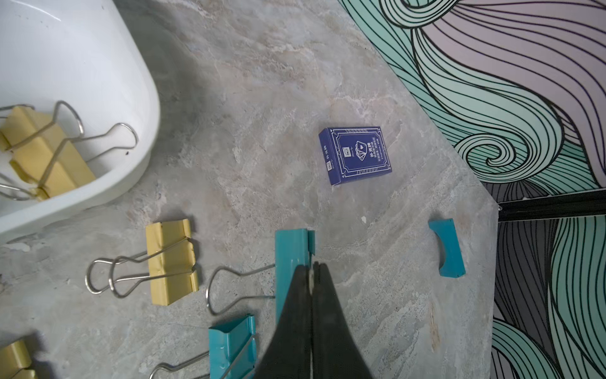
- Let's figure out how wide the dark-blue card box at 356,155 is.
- The real-world width of the dark-blue card box at 356,155 is close to 6.2 centimeters.
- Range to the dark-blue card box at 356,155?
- Measured from the camera, the dark-blue card box at 356,155 is 26.5 centimeters away.
